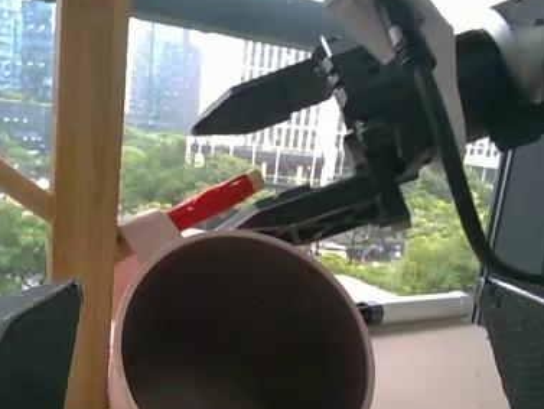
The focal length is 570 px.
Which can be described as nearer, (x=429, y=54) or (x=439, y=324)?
(x=429, y=54)

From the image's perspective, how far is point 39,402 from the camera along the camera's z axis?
0.074 meters

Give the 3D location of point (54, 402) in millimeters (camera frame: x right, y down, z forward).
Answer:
(-32, 29, 79)

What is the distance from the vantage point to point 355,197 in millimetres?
235

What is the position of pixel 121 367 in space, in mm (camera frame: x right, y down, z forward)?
(-39, 43, 143)

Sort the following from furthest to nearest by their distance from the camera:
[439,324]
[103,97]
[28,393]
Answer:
[439,324] > [103,97] > [28,393]

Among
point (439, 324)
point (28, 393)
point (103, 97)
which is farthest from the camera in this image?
point (439, 324)

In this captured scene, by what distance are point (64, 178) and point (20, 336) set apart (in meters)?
0.106

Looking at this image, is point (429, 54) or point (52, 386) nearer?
point (52, 386)

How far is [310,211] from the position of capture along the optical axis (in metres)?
0.233

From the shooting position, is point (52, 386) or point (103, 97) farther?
point (103, 97)

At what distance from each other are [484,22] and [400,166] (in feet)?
0.266

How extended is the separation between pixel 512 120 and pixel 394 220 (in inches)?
2.91

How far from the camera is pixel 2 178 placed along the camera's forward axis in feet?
0.591

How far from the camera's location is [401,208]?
0.798 ft

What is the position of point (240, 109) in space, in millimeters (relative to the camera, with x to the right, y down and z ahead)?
(-15, -43, 264)

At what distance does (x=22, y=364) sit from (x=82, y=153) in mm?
108

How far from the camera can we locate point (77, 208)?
172 millimetres

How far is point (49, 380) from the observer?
0.258 ft

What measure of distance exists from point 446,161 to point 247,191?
0.227ft

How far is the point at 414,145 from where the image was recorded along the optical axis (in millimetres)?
247

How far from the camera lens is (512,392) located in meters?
0.089
